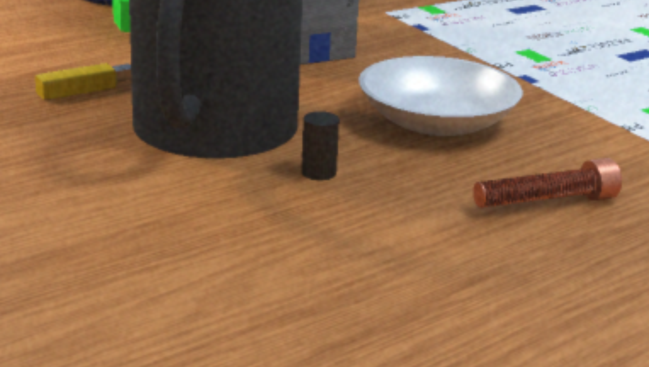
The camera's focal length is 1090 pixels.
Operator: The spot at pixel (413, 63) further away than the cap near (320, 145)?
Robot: Yes
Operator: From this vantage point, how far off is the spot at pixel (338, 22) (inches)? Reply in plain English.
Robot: It's roughly 25.2 in from the lens.
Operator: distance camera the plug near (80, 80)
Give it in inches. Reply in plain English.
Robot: Its depth is about 22.9 in.
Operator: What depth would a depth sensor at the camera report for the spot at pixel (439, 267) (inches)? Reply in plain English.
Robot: 17.4 in, roughly.
